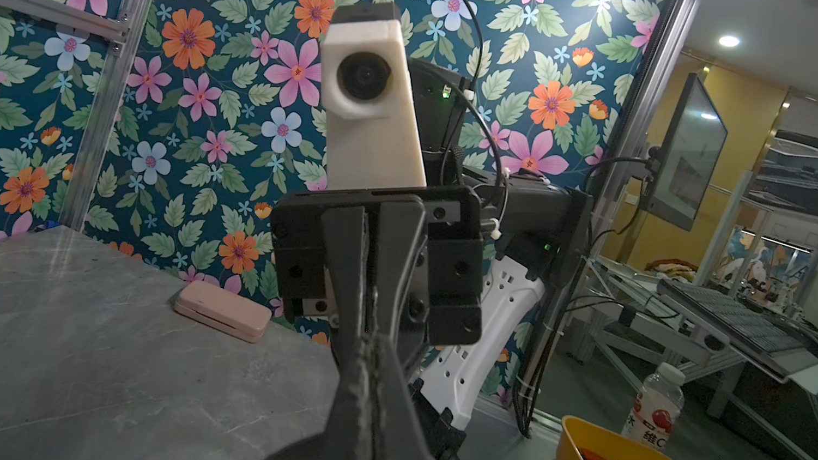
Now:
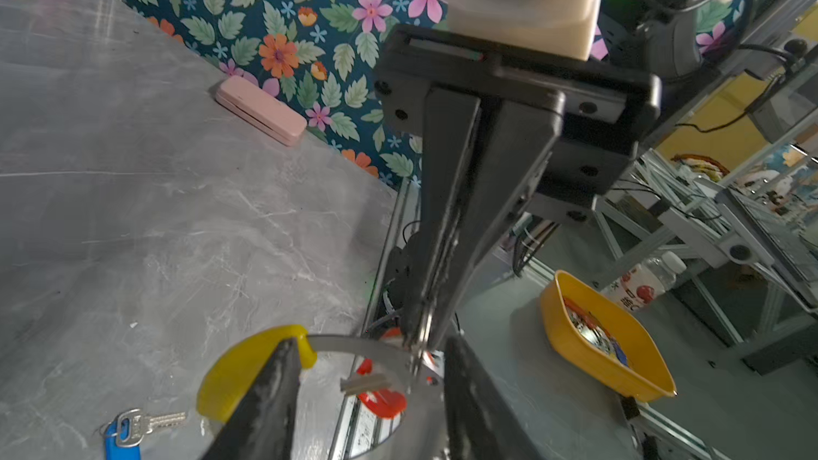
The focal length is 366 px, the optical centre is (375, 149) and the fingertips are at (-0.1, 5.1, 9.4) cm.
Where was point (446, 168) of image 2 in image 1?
[351, 292]
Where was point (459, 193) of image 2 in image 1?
[366, 307]
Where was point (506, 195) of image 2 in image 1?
[394, 289]
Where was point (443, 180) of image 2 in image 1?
[352, 300]
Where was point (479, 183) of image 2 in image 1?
[380, 297]
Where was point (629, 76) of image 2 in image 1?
[454, 185]
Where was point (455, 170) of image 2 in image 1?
[364, 292]
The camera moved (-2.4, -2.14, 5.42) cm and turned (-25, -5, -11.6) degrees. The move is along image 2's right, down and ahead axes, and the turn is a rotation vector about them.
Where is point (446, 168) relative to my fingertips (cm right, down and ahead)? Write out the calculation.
In image 1: (351, 292)
Lens distortion: small
Corrected for the turn = (351, 292) rotated by (25, 5, 11.6) degrees = (373, 122)
Disparity in x = 373 - 446 = -73 px
Pixels from centre = 373 - 375 = -2 px
Depth = (focal length * move right - pixels from centre * move ahead) / disparity = (366 * (-2.4) - (-2) * 5.42) / (-73) = (-878.4 - (-10.84)) / (-73) = -867.56 / (-73) = 11.9 cm
Right of the camera = (x - centre x) * depth / focal length = (446 - 375) * 11.9 / 366 = 2.3 cm
Down from the camera = (y - centre y) * depth / focal length = (168 - 149) * 11.9 / 366 = 0.6 cm
Offset = (right, down, depth) - fingertips = (2.3, 0.6, 11.9) - (-0.1, 5.1, 9.4) = (2.4, -4.5, 2.5) cm
Between the fingers? no
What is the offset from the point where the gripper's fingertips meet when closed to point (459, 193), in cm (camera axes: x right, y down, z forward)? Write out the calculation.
In image 1: (366, 307)
Lens distortion: small
Corrected for the turn = (366, 307) rotated by (25, 5, 11.6) degrees = (384, 138)
Disparity in x = 384 - 459 = -75 px
Pixels from centre = 384 - 375 = 9 px
Depth = (focal length * move right - pixels from centre * move ahead) / disparity = (366 * (-2.4) - 9 * 5.42) / (-75) = (-878.4 - 48.78) / (-75) = -927.18 / (-75) = 12.4 cm
Right of the camera = (x - centre x) * depth / focal length = (459 - 375) * 12.4 / 366 = 2.8 cm
Down from the camera = (y - centre y) * depth / focal length = (193 - 149) * 12.4 / 366 = 1.5 cm
Offset = (right, down, depth) - fingertips = (2.8, 1.5, 12.4) - (-0.1, 5.1, 9.4) = (2.9, -3.6, 3.0) cm
Between the fingers? no
